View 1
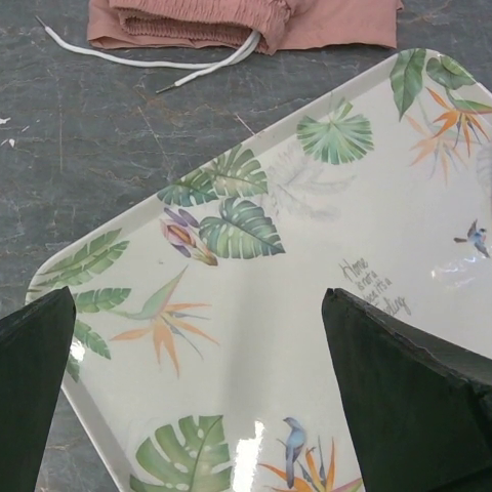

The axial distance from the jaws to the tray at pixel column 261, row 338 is 3.0 in.
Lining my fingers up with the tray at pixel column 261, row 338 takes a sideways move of 1.8 in right.
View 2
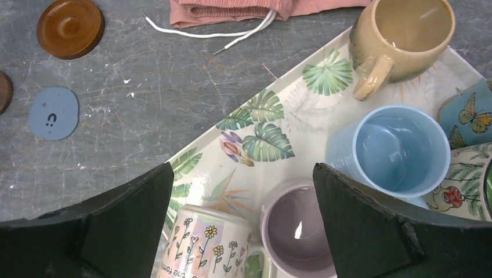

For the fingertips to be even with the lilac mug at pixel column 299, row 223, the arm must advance 1.4 in.
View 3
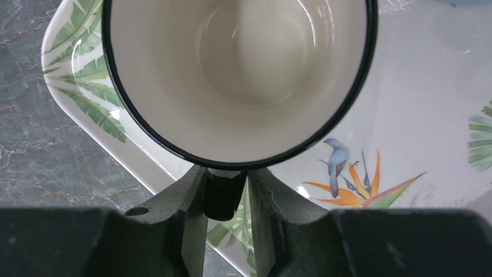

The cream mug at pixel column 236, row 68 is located 2.0 in from the end effector's fingertips.
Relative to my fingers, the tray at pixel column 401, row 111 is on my right.
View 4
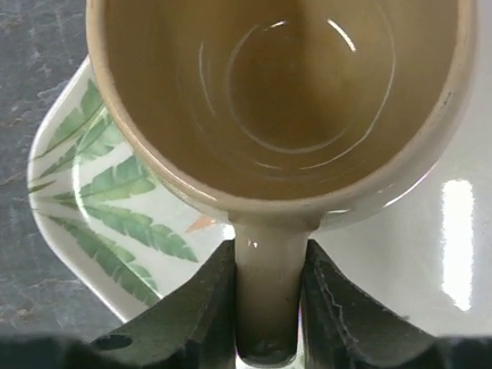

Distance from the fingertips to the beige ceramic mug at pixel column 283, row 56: 2.6 in.
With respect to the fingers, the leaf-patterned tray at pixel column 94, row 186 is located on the left.
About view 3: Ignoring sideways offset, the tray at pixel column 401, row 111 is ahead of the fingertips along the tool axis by 1.4 in.
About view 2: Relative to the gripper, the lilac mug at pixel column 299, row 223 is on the right.
